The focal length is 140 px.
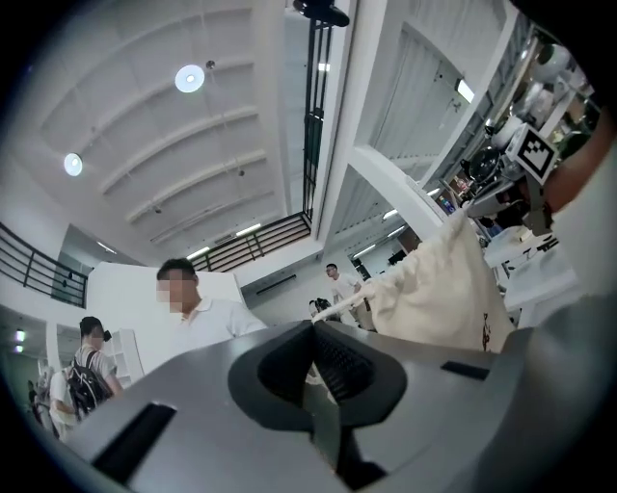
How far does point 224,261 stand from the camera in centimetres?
341.9

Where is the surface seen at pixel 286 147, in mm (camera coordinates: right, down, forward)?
(-671, -2746, 3464)

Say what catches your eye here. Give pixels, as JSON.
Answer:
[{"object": "bag", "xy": [440, 289]}]

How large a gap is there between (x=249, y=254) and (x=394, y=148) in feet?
12.737

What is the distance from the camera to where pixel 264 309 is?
13.050 feet

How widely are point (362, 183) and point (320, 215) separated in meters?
1.032

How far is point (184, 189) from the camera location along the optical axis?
386.6 cm

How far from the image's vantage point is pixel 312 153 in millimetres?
2460

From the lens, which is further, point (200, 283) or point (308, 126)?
point (308, 126)

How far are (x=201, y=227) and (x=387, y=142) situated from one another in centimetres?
705.7

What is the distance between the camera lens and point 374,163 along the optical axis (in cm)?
124.6

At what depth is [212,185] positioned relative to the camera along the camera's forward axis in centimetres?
440.5

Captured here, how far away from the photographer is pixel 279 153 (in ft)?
11.780

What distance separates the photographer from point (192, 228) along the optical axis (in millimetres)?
5208

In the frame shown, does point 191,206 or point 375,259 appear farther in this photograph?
point 375,259

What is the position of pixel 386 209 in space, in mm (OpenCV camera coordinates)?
(2361, -1257, 4260)

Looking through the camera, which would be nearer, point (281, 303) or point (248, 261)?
point (248, 261)

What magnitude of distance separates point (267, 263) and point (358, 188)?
2597mm
